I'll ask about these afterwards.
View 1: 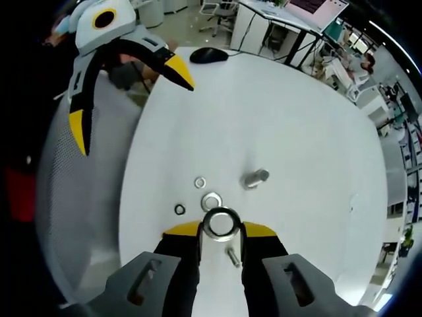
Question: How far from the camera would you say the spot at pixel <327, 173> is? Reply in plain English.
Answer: The distance between the lens and the spot at pixel <327, 173> is 262 mm.

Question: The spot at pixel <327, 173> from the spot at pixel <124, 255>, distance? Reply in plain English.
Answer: In the real scene, the spot at pixel <327, 173> and the spot at pixel <124, 255> are separated by 475 mm, point to point.

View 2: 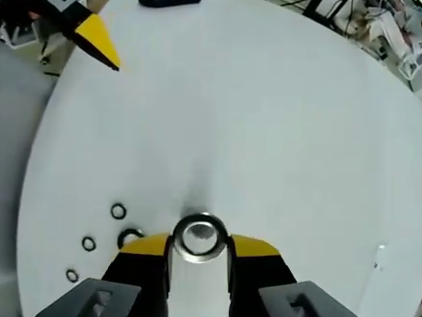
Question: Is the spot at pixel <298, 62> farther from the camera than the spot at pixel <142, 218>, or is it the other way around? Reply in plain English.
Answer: Ranking the spot at pixel <298, 62> and the spot at pixel <142, 218> by depth, the farther comes out as the spot at pixel <298, 62>.

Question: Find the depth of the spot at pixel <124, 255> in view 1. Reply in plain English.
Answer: The camera is separated from the spot at pixel <124, 255> in view 1 by 176 mm.

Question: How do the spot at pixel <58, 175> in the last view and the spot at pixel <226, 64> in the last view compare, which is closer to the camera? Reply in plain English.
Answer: Between the spot at pixel <58, 175> in the last view and the spot at pixel <226, 64> in the last view, the one that comes first in depth is the spot at pixel <58, 175> in the last view.

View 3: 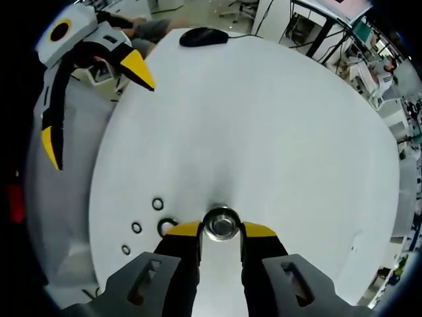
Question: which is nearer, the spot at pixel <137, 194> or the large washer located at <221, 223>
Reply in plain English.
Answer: Between the spot at pixel <137, 194> and the large washer located at <221, 223>, the one that comes first in depth is the large washer located at <221, 223>.

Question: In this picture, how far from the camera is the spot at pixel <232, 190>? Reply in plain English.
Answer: Measured from the camera, the spot at pixel <232, 190> is 178 mm away.

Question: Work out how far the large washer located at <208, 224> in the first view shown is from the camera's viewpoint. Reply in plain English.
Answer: The large washer located at <208, 224> in the first view shown lies at roughly 119 mm from the camera.

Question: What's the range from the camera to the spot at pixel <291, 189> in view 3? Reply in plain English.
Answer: As far as I can tell, the spot at pixel <291, 189> in view 3 is 180 mm from the camera.

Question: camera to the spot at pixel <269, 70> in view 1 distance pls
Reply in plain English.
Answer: The spot at pixel <269, 70> in view 1 lies at roughly 334 mm from the camera.

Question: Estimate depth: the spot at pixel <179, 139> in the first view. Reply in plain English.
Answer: In camera coordinates, the spot at pixel <179, 139> in the first view has a depth of 248 mm.

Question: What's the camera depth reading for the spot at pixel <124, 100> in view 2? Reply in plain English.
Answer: The camera sees the spot at pixel <124, 100> in view 2 at a depth of 218 mm.

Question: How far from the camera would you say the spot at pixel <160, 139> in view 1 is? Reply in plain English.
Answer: The photo places the spot at pixel <160, 139> in view 1 at a depth of 244 mm.

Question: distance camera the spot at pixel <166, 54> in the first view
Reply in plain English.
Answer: The spot at pixel <166, 54> in the first view has a depth from the camera of 119 mm.

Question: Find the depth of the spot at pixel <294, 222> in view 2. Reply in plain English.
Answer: The spot at pixel <294, 222> in view 2 sits 227 mm from the camera.

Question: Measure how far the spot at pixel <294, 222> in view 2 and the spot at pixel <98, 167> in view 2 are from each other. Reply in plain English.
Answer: The Euclidean distance from the spot at pixel <294, 222> in view 2 to the spot at pixel <98, 167> in view 2 measures 237 mm.

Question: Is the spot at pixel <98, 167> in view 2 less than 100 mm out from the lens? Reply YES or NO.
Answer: NO.

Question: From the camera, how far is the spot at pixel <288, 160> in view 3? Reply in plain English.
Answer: The spot at pixel <288, 160> in view 3 has a depth from the camera of 187 mm.

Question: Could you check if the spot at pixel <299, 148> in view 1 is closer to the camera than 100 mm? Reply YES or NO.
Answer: NO.

